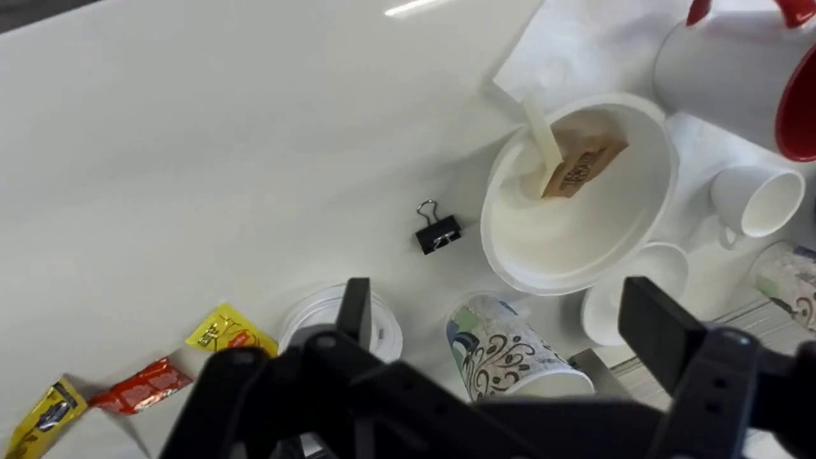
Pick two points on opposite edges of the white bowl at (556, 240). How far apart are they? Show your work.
Real size ≈ 15.1 cm
Edges: (483, 242), (673, 149)
Size in the image = sqrt((673 - 483)^2 + (242 - 149)^2) = 212 px
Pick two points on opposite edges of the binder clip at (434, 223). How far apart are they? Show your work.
Real size ≈ 3.0 cm
Edges: (415, 233), (451, 215)
Size in the image = sqrt((451 - 415)^2 + (233 - 215)^2) = 40 px
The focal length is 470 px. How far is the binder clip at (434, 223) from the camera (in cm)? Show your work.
Distance = focal length * real size / size in the image = 470 * 3.0 / 40 = 35.2 cm
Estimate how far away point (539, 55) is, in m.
0.32
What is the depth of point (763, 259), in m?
0.49
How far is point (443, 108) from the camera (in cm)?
31.9
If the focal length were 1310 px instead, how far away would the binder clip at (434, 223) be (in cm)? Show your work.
Distance = focal length * real size / size in the image = 1310 * 3.0 / 40 = 98.2 cm
